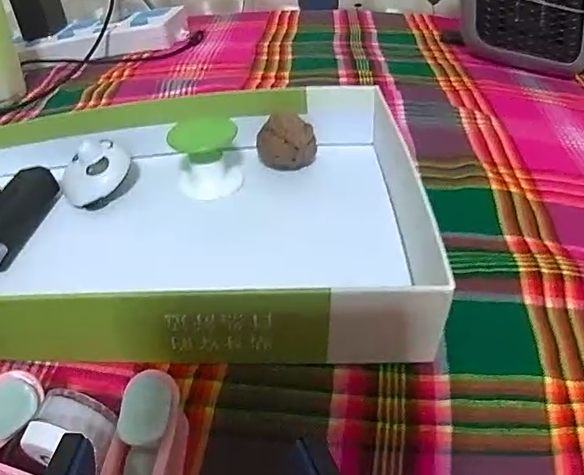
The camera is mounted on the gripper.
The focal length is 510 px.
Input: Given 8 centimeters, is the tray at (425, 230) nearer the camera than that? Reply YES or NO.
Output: NO
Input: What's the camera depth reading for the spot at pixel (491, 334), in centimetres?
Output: 17.3 centimeters
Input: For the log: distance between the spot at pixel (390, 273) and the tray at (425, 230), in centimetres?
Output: 3.0 centimeters
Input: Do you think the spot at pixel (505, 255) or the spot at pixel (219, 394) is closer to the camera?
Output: the spot at pixel (219, 394)
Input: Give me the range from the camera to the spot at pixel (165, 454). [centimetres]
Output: 12.1 centimeters
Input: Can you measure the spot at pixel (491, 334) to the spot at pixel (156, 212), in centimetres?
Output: 15.8 centimeters
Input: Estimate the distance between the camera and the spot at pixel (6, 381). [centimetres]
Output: 12.2 centimeters
